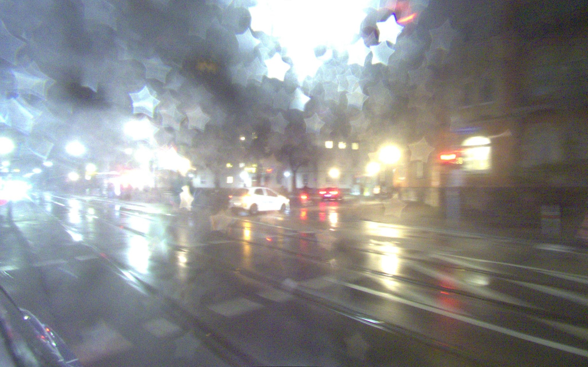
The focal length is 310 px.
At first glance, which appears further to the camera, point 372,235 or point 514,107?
point 514,107

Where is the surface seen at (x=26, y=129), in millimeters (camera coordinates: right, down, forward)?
(-10749, -2113, 12507)

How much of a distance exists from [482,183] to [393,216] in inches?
278

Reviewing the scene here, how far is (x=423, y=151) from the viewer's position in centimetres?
2690

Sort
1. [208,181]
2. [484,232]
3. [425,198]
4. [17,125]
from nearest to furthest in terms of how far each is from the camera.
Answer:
1. [484,232]
2. [17,125]
3. [425,198]
4. [208,181]

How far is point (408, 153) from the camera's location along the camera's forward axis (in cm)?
3095

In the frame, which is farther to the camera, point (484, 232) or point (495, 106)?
point (495, 106)

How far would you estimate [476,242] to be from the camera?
324 inches

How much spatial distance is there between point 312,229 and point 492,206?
10.2m

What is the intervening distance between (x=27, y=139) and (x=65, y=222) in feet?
12.4

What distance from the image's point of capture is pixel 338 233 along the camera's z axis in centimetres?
960

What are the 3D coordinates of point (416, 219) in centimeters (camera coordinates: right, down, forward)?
(576, 164, 1386)

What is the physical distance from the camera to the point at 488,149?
18.3 metres

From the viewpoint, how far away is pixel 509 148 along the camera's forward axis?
17.1 meters

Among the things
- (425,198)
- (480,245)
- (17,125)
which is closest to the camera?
(480,245)

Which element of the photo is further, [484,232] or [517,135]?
[517,135]

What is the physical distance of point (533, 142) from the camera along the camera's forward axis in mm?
16513

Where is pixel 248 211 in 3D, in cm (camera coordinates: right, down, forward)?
(-210, 142, 1560)

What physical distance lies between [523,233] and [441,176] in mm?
8310

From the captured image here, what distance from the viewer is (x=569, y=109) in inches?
604

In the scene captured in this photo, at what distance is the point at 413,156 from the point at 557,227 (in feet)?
64.5

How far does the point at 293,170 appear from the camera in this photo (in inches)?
2064

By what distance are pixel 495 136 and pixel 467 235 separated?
10700 millimetres
